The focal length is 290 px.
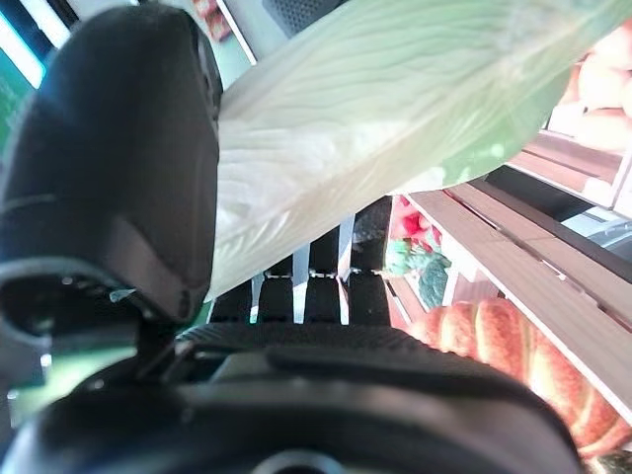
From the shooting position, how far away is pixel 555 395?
254 millimetres

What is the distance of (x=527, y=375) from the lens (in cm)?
26.9

